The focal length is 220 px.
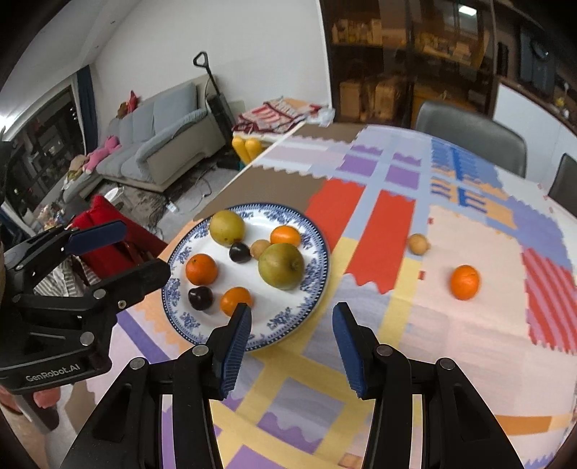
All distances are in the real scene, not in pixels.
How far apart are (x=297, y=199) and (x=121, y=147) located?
3467 mm

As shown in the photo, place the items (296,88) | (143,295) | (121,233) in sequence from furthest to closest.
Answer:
(296,88) → (121,233) → (143,295)

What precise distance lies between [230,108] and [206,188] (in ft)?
2.519

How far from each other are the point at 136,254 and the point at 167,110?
6.865 feet

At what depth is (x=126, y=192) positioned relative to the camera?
2079 mm

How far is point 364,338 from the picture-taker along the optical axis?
0.084m

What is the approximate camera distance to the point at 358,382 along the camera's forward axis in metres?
0.068

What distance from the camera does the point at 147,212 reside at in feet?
5.522

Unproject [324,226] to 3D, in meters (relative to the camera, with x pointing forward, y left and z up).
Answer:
(0.298, -0.043, 0.031)

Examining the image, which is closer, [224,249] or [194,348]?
[194,348]

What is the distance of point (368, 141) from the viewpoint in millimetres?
444

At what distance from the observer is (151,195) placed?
185.5 cm

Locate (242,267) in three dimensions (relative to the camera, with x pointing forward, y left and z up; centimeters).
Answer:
(26.8, 6.1, -2.3)

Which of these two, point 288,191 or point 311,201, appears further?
point 288,191

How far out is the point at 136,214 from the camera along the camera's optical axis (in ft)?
5.644

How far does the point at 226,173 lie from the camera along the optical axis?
71.71 inches

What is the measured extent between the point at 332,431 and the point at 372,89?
4.377 feet
